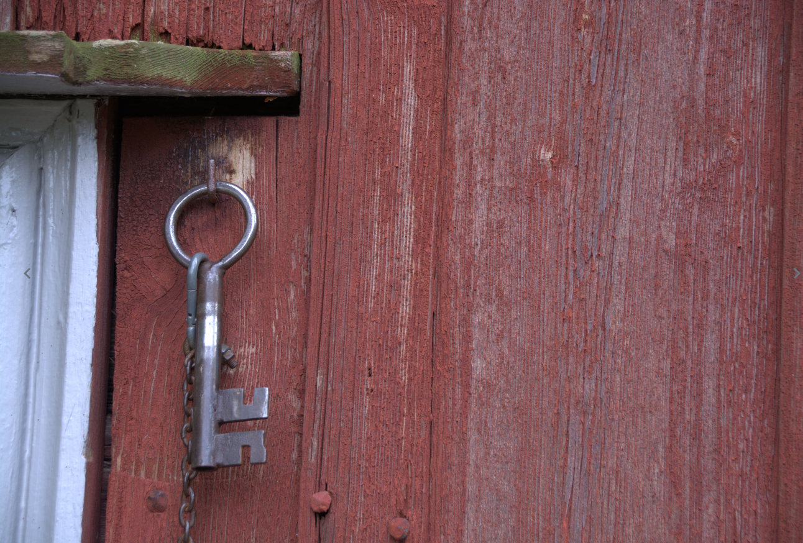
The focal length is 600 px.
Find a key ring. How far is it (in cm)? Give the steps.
Location: (197, 194)
Edge pixels: (165, 230), (256, 217)
Size in the image = √((256 − 165)² + (230 − 217)²) = 92 px
Actual size ≈ 5.2 cm
Distance = focal length × actual size ÷ size in the image = 600 × 5.2 ÷ 92 = 33.9 cm
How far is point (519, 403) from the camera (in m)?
0.348
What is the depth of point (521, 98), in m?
0.358
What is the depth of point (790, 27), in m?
0.344
